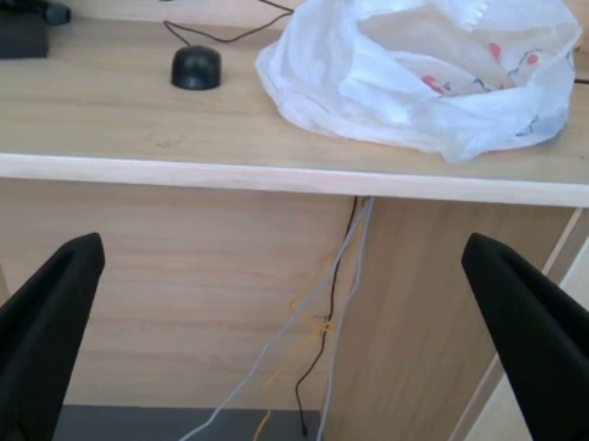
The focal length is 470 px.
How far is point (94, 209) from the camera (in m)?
0.842
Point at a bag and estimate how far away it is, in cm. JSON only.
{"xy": [391, 98], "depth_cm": 31.0}
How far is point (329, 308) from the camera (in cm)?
98.3
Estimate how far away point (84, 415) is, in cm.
116.1
